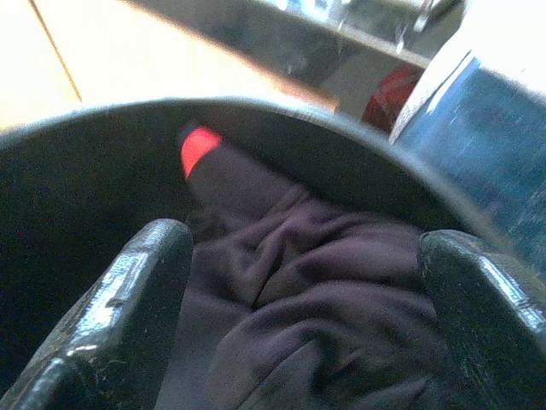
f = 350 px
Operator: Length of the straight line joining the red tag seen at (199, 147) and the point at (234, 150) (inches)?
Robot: 1 inch
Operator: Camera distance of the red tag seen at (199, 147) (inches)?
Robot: 9 inches
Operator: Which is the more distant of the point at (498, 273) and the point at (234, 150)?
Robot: The point at (234, 150)
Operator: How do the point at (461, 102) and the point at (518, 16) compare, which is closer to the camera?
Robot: The point at (518, 16)
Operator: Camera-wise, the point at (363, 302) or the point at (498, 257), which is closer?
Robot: The point at (498, 257)
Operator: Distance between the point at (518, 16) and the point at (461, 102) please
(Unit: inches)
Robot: 3 inches
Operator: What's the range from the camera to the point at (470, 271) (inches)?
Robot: 3 inches
